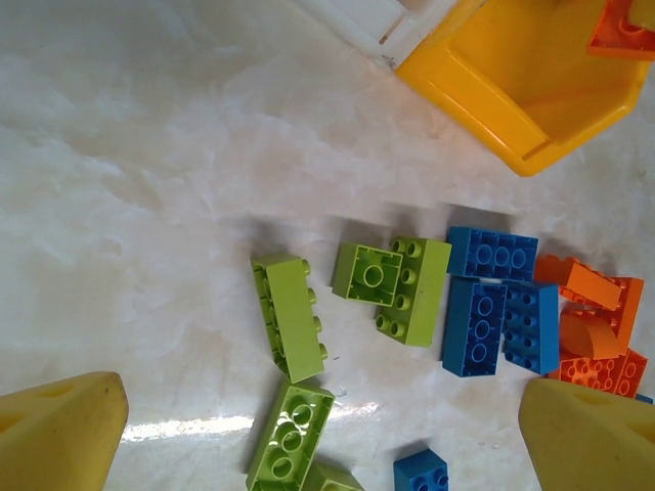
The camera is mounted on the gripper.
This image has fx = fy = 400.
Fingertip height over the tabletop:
13.9 cm
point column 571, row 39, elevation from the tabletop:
2.6 cm
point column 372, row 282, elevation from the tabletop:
2.0 cm
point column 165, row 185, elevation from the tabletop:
0.0 cm
